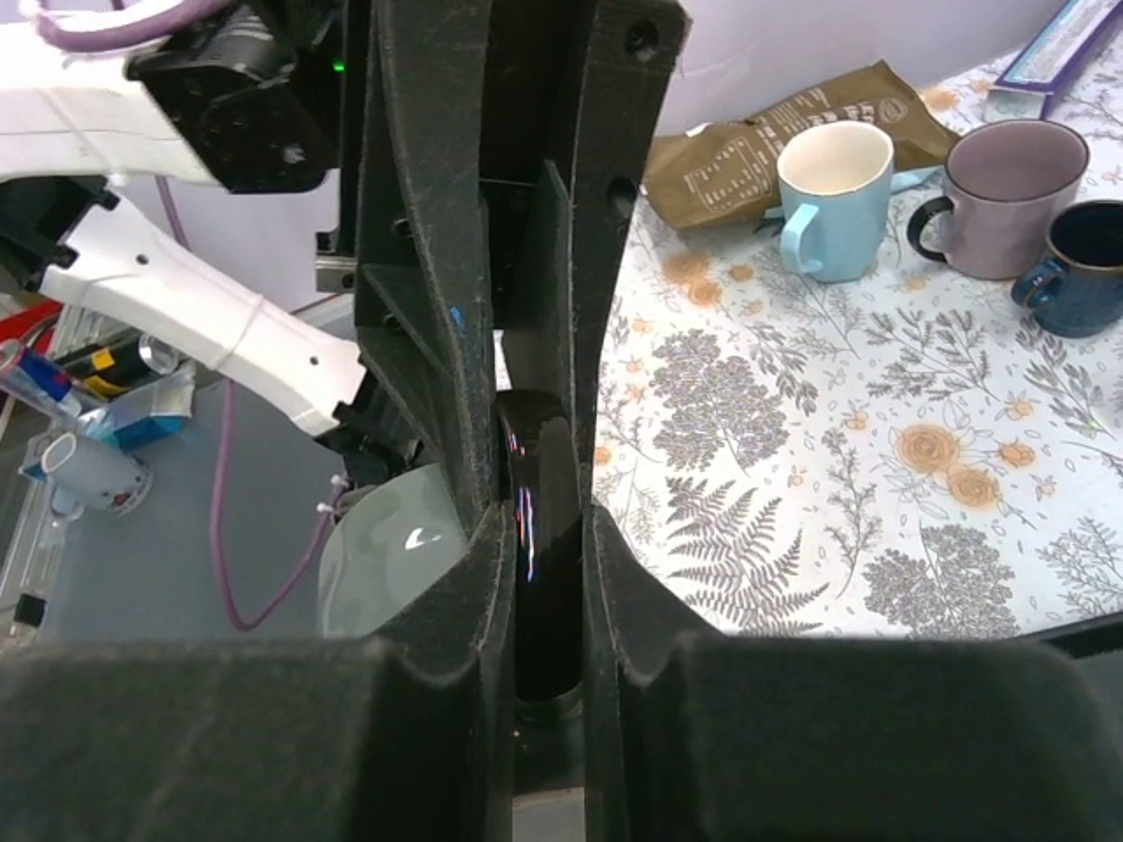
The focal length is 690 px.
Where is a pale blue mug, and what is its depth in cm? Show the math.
Location: (839, 195)
Endpoints: (836, 123), (836, 283)
Size in the image = 283 - 123 = 160 px
True size ≈ 12.6 cm
Distance from the camera = focal length · true size / size in the image = 690 · 12.6 / 160 = 54.3 cm
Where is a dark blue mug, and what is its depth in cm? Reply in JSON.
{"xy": [1088, 264], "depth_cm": 47.9}
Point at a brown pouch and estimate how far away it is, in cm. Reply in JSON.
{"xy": [772, 127], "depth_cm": 62.3}
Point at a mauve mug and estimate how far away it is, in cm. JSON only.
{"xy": [1015, 190], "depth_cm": 52.2}
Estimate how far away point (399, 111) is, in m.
0.132
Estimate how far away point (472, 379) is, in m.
0.148
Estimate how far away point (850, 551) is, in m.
0.475
